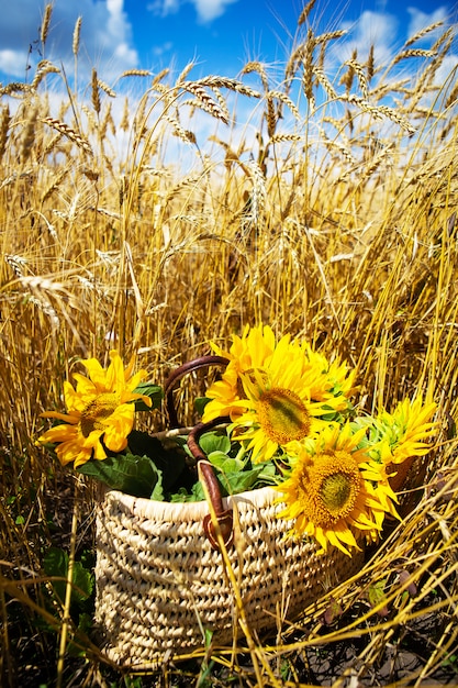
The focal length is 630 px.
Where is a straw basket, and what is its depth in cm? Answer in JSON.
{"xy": [194, 567], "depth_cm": 85.8}
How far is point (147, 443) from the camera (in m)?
0.98
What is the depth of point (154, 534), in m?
0.84
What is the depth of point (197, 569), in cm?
85.9
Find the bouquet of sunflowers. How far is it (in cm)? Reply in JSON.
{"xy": [248, 437], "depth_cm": 92.8}
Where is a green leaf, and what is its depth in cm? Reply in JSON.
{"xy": [124, 473], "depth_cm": 88.7}
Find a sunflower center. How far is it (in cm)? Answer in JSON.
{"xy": [330, 488], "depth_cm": 87.5}
